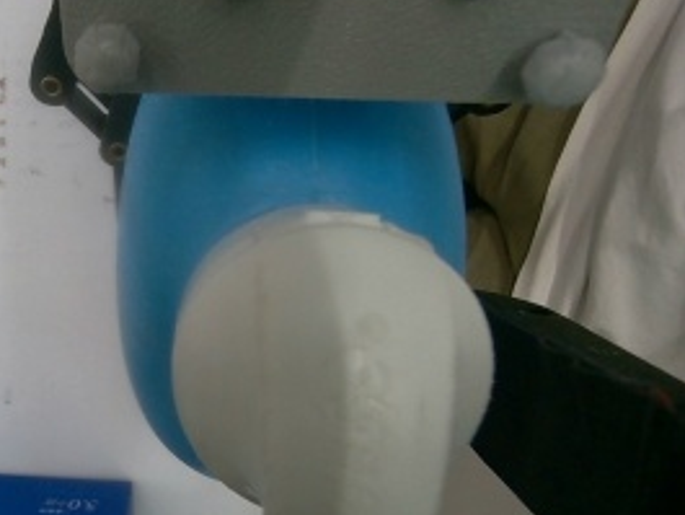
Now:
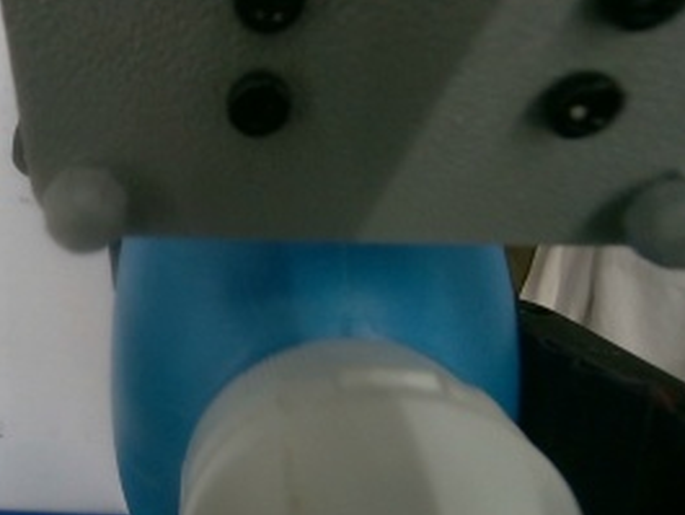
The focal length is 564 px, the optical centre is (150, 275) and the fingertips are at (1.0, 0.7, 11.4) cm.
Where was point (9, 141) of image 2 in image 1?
[21, 110]
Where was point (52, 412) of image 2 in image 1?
[58, 380]
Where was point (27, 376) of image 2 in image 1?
[33, 344]
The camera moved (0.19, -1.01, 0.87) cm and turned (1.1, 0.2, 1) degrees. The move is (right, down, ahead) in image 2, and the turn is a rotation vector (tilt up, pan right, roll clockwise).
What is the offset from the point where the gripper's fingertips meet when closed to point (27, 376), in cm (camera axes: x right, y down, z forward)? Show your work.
Same point in image 1: (33, 344)
Lens distortion: small
Corrected for the turn = (33, 344) rotated by (-1.1, -0.2, -1) degrees = (32, 357)
Disparity in y = 357 - 376 = -19 px
Pixels from centre = 357 - 275 = 82 px
Depth = (focal length × move down - pixels from centre × move ahead) / disparity = (564 × (-1.01) - 82 × 0.87) / (-19) = (-569.64 - 71.34) / (-19) = -640.98 / (-19) = 33.7 cm
Right of the camera = (x - centre x) × depth / focal length = (27 - 150) × 33.7 / 564 = -7.3 cm
Down from the camera = (y - centre y) × depth / focal length = (376 - 275) × 33.7 / 564 = 6.0 cm
Offset = (right, down, depth) - fingertips = (-7.3, 6.0, 33.7) - (1.0, 0.7, 11.4) = (-8.3, 5.3, 22.3) cm
Would closing now pinch that exact spot? no
